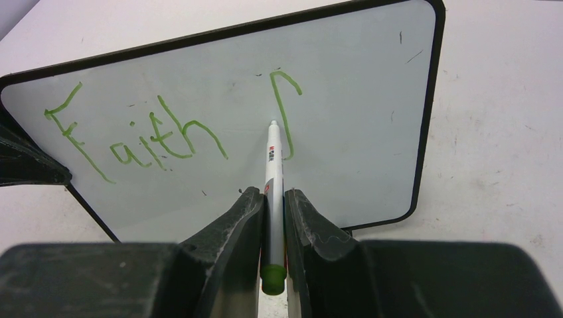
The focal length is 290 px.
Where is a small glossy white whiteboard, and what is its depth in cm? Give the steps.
Location: (155, 132)
Endpoints: (39, 146), (429, 108)
Span in pixels = √((429 − 39)² + (146 − 108)²) = 392 px
True span ≈ 28.5 cm
Depth = focal length × true span ÷ span in pixels = 290 × 28.5 ÷ 392 = 21.1 cm
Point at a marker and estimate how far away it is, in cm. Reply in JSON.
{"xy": [272, 261], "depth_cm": 10.3}
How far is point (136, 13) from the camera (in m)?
0.557
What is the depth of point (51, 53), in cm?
53.6
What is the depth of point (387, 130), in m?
0.210
